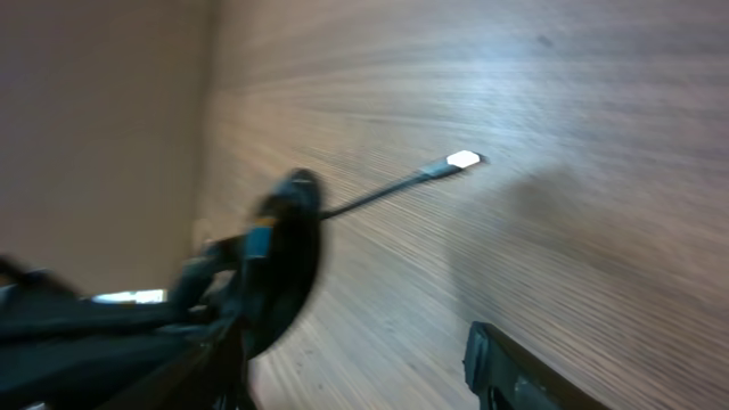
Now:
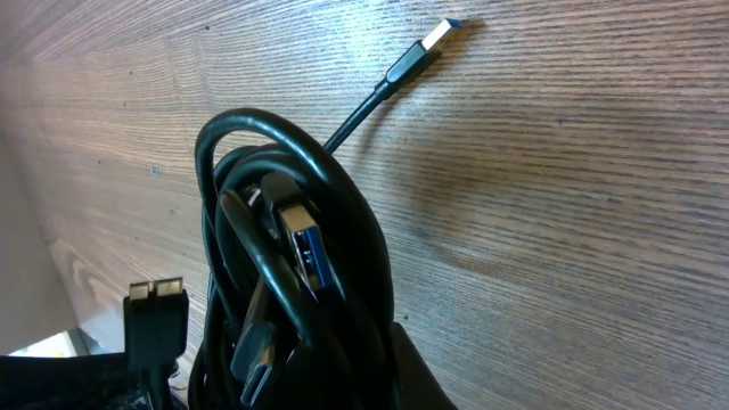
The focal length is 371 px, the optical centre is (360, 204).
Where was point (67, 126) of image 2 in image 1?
[251, 145]
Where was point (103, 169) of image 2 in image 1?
[264, 181]
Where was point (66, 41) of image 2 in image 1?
[278, 94]
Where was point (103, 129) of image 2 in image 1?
[276, 156]
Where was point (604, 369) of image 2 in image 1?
out of view
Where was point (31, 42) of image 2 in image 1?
[254, 86]
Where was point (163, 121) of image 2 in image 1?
[322, 167]
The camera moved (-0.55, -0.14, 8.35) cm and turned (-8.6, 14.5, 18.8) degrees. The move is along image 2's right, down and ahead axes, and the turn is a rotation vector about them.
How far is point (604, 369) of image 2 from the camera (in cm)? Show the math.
Same point in image 1: out of view, so can't triangulate
Depth: about 14.6 cm
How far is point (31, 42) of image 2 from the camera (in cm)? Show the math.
Same point in image 1: (254, 86)
Lens distortion: small
Without the rotation = (254, 86) rotated by (8.6, -14.5, -18.8) degrees = (82, 68)
Shift in x = 82 - 31 = 51 px
Pixels from centre = 82 - 360 = -278 px
Depth = (focal length * move right - pixels from centre * move ahead) / shift = (371 * (-0.55) - (-278) * 8.35) / 51 = (-204.05 - (-2321.3)) / 51 = 2117.25 / 51 = 41.5 cm
